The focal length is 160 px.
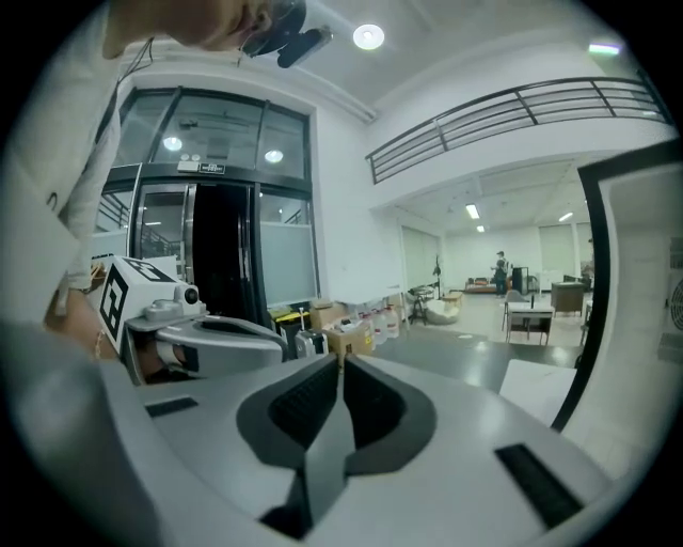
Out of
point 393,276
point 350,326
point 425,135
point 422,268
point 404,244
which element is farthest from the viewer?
point 422,268

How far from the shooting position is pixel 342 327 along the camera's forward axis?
184.4 cm

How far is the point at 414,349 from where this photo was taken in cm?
205.0

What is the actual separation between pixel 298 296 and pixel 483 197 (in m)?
4.048

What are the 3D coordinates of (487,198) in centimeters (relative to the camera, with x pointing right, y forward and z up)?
(302.3, 253.7, 164.6)

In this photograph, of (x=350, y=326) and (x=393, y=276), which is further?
(x=393, y=276)

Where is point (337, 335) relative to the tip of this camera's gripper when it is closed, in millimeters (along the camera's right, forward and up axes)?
(-64, 1603, -610)

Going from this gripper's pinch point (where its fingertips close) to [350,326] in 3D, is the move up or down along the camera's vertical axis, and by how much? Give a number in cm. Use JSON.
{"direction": "down", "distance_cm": 54.2}

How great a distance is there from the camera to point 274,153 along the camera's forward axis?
7.348 feet

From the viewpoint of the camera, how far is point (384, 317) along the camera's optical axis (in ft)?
8.002

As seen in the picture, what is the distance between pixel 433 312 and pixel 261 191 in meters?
4.247

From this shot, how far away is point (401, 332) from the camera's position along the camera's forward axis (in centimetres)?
273.6

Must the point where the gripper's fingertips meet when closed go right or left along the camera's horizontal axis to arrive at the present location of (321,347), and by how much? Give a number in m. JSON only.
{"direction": "left", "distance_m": 0.217}

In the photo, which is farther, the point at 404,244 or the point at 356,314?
the point at 404,244

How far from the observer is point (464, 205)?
3.301 metres

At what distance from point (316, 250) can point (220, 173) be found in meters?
1.845

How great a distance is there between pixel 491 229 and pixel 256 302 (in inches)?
307.25

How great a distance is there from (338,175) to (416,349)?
314.7 cm

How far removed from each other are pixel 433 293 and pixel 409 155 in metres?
4.104

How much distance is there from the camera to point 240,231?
86.26 inches

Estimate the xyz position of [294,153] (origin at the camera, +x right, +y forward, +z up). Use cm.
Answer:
(-93.1, 248.9, 227.3)

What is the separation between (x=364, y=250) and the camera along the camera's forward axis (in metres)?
3.017

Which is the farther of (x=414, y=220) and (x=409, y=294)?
(x=414, y=220)

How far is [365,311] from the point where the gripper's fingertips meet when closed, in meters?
2.396

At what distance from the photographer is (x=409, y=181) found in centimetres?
240.3

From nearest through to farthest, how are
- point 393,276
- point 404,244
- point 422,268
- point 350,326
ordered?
point 350,326, point 393,276, point 404,244, point 422,268

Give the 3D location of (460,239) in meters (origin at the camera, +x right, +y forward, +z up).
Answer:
(4.928, 5.877, 1.530)
